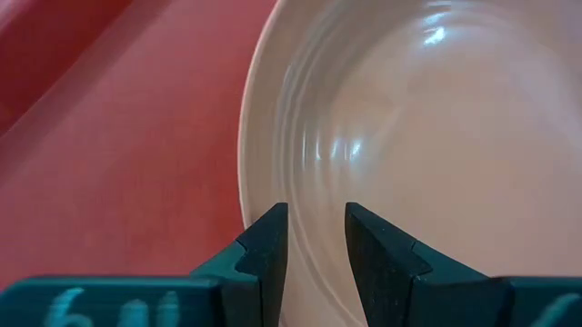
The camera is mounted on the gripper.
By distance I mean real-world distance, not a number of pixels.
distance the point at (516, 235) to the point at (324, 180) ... 11 cm
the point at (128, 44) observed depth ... 13 cm
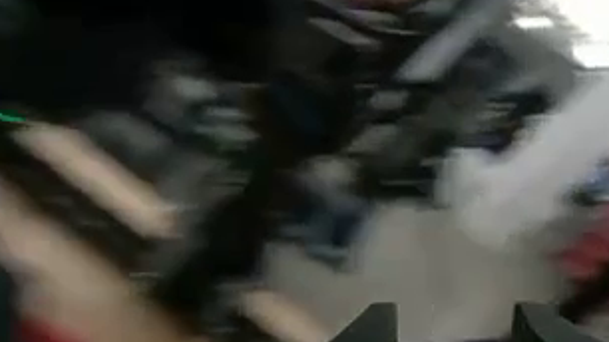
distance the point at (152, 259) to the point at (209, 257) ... 10 cm
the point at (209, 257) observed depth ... 76 cm
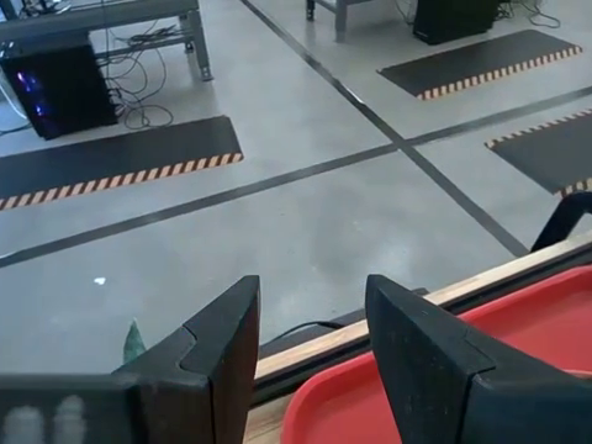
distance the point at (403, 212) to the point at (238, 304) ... 181 cm
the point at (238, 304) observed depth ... 8 cm
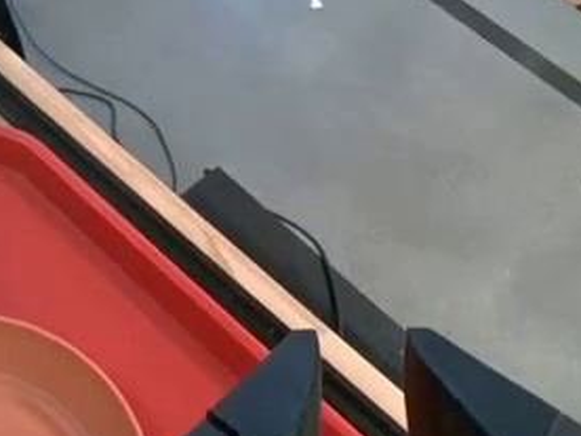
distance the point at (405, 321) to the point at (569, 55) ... 94 cm
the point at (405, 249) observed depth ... 150 cm
